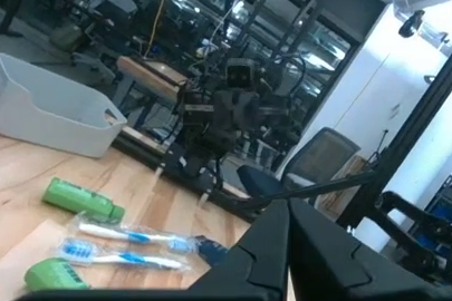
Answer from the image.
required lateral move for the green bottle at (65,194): left
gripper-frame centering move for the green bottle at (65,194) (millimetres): left 245 and down 150
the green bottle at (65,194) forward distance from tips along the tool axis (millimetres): 296
